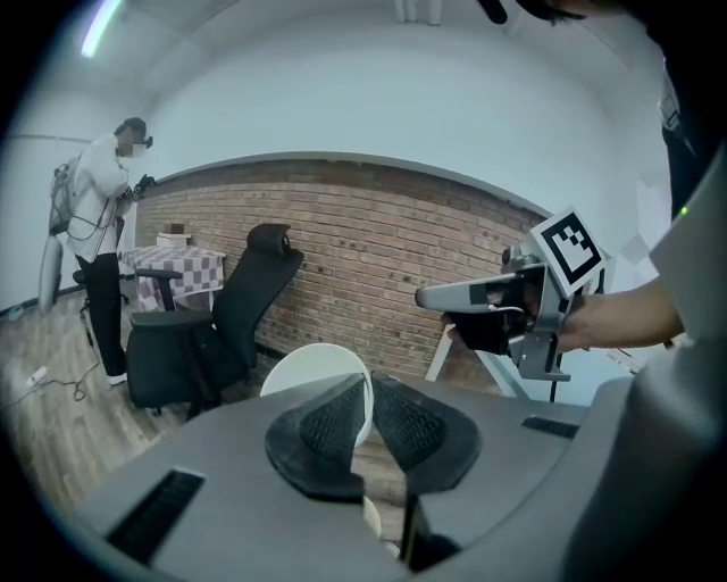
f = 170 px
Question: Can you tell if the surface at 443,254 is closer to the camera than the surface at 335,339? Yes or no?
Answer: yes

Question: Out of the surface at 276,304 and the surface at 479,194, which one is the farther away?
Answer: the surface at 276,304

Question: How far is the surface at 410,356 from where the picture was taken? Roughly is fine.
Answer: 105cm

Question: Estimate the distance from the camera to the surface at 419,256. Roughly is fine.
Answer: 91cm

